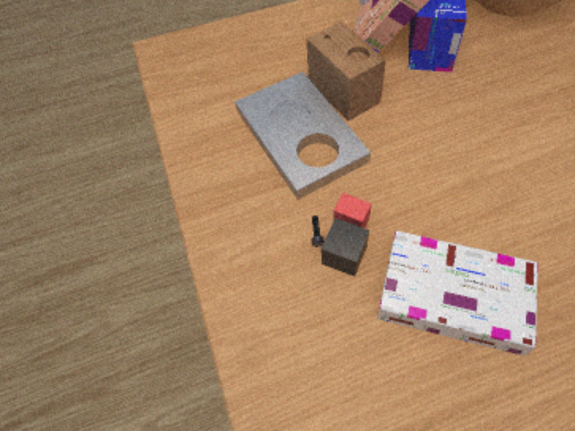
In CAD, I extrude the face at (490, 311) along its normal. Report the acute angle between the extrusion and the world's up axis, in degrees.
0°
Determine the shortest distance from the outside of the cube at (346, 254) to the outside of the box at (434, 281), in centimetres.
2 cm
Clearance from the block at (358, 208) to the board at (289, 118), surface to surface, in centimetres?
3 cm
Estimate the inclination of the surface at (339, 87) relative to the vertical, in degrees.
0°
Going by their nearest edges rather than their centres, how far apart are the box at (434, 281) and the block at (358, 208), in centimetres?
3 cm
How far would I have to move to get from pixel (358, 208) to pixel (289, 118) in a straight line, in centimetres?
13 cm
